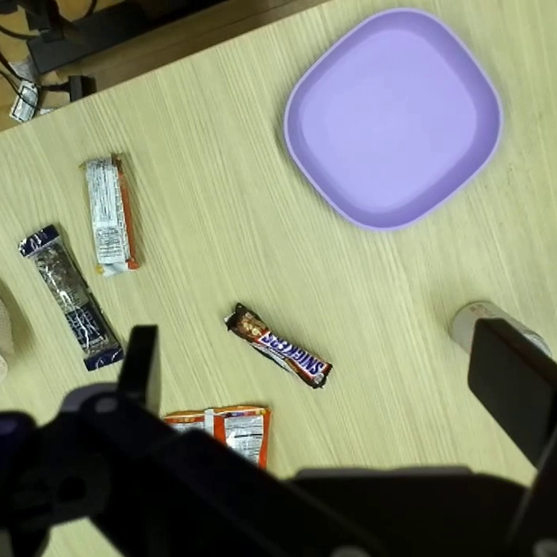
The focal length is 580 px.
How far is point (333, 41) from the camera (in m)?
0.565
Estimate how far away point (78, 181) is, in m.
0.612
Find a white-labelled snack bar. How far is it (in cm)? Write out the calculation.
Location: (108, 213)
Edge pixels: (101, 157), (120, 272)
Apparent span = sqrt((120 - 101)^2 + (272 - 157)^2) = 117 px
Real span ≈ 11.9 cm
Depth = focal length * real span / apparent span = 580 * 11.9 / 117 = 59.0 cm
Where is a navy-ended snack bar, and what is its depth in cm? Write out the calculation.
Location: (71, 297)
Edge pixels: (34, 233), (107, 365)
Apparent span = sqrt((107 - 34)^2 + (365 - 233)^2) = 151 px
Real span ≈ 16.4 cm
Depth = focal length * real span / apparent span = 580 * 16.4 / 151 = 63.0 cm
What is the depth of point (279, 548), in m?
0.071
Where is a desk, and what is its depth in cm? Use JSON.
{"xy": [210, 197], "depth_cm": 60.9}
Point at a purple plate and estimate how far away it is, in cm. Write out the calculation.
Location: (395, 118)
Edge pixels: (332, 45), (452, 194)
Apparent span = sqrt((452 - 332)^2 + (194 - 45)^2) = 191 px
Real span ≈ 18.7 cm
Depth = focal length * real span / apparent span = 580 * 18.7 / 191 = 56.8 cm
